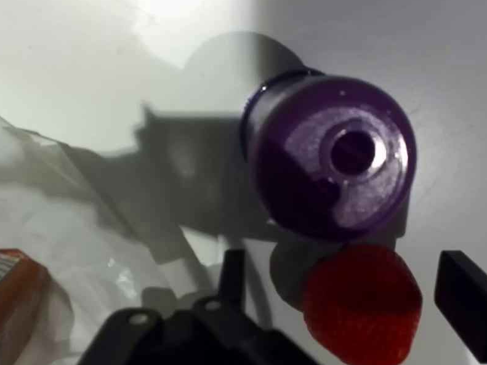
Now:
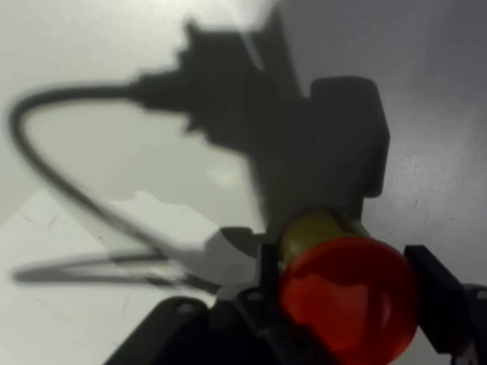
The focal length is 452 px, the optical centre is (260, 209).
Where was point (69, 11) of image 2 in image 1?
out of view
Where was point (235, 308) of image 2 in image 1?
on the gripper
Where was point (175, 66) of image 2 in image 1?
out of view
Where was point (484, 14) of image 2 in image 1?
out of view
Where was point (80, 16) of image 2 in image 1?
out of view
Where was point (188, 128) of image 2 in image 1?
out of view
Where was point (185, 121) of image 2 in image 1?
out of view
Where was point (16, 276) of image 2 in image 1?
out of view
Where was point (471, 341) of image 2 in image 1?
on the gripper
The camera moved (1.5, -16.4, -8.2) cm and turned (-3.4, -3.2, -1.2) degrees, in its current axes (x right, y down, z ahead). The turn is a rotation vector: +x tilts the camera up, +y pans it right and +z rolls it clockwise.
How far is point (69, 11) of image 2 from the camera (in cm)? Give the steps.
Same point in image 1: out of view, so can't triangulate
Depth by eye ≈ 16.5 cm
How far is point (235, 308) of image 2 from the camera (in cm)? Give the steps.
Same point in image 1: it moves with the camera, so can't triangulate
Depth by eye ≈ 12.3 cm
